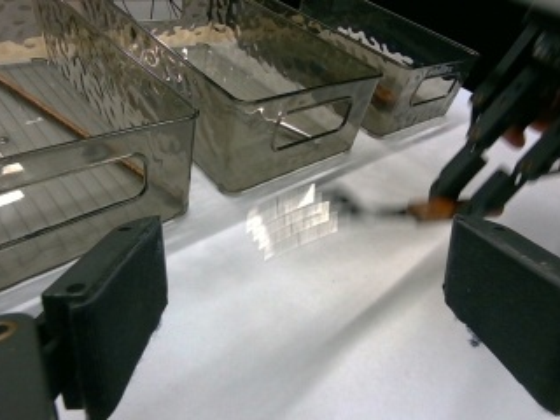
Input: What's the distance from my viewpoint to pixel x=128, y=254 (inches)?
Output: 3.0
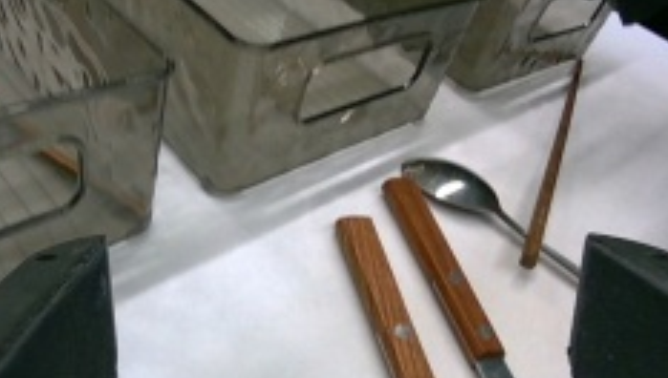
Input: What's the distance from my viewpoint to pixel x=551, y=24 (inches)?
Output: 15.7
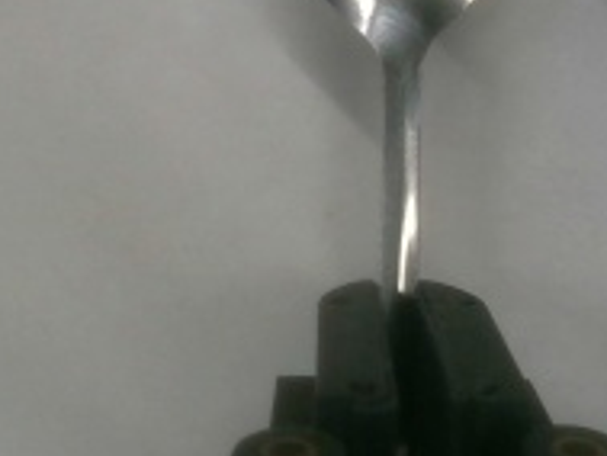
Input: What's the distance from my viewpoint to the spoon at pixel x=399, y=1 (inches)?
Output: 3.5
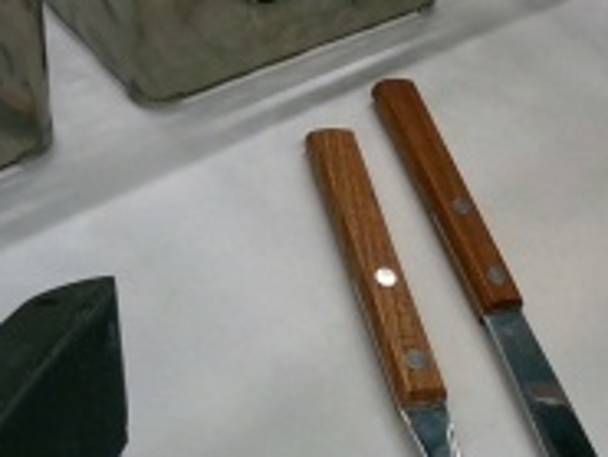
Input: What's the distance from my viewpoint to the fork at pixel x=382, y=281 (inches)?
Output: 7.9
